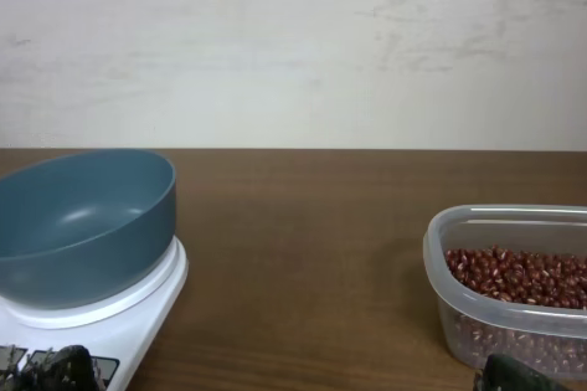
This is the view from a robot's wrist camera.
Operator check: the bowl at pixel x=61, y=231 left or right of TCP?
left

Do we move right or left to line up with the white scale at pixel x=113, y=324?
left

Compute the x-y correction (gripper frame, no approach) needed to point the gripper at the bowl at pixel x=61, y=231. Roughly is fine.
left: 21 cm, down: 9 cm

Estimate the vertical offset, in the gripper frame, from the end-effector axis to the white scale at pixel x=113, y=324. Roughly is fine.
down: 12 cm

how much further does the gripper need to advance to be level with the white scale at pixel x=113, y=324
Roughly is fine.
around 17 cm

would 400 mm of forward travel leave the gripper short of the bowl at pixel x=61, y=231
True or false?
false

